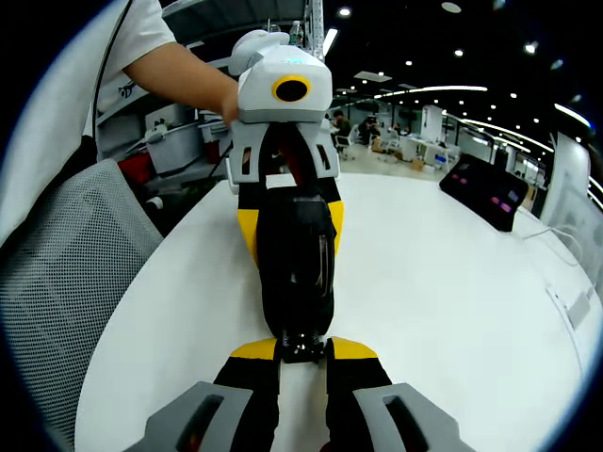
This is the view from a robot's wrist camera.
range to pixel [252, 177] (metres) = 0.15
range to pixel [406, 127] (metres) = 4.64
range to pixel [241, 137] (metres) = 0.15
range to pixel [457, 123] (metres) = 3.47
